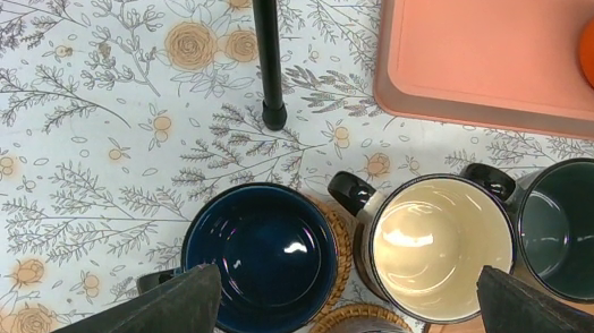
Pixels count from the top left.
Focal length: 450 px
Operator: Would light from a torch held at the cream mug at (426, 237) have to travel left or right across the picture to reach the glossy dark green cup?
Robot: Right.
Operator: If the hand sits mid-frame, which side of it, right or left, has less room to spare because of the glossy dark green cup?
Robot: Right.
Operator: In the camera view, which side of the cream mug, left or right, faces toward the gripper?
Robot: Left.
